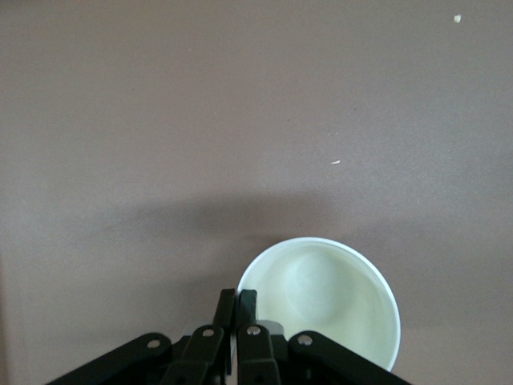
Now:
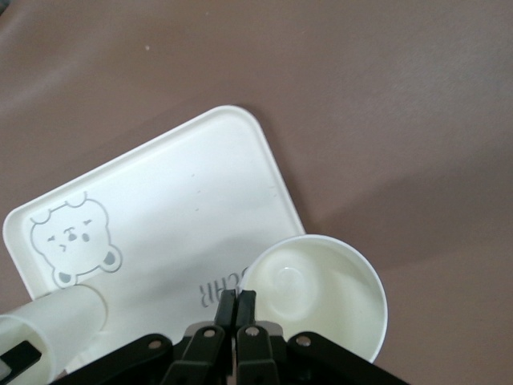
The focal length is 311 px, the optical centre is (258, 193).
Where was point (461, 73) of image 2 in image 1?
[166, 271]
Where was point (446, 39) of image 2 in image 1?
[160, 234]
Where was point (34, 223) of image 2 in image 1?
out of view
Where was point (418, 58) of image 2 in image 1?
[133, 244]
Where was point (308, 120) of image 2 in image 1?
[27, 268]
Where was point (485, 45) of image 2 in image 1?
[190, 252]
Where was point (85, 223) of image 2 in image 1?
out of view
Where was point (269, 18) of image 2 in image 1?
[18, 158]
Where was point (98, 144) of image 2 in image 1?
out of view
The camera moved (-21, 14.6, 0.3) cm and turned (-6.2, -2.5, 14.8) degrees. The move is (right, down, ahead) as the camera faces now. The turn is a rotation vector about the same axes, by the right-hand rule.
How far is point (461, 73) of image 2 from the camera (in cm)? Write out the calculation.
Same point in image 1: (166, 271)
Lens distortion: small
With the camera's turn undone = (166, 271) rotated by (6.2, 2.5, -14.8) degrees = (200, 254)
Shift in x = 200 − 461 = -261 px
Pixels from centre = 200 − 258 = -58 px
Depth = (focal length × move right − pixels from centre × move ahead) ÷ shift = (311 × (-21) − (-58) × 0.3) ÷ (-261) = (-6531 − (-17.4)) ÷ (-261) = -6513.6 ÷ (-261) = 25.0 cm
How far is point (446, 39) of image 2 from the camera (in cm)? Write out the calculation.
Same point in image 1: (160, 234)
Lens distortion: small
With the camera's turn undone = (160, 234) rotated by (6.2, 2.5, -14.8) degrees = (185, 222)
Shift in x = 185 − 446 = -261 px
Pixels from centre = 185 − 258 = -73 px
Depth = (focal length × move right − pixels from centre × move ahead) ÷ shift = (311 × (-21) − (-73) × 0.3) ÷ (-261) = (-6531 − (-21.9)) ÷ (-261) = -6509.1 ÷ (-261) = 24.9 cm
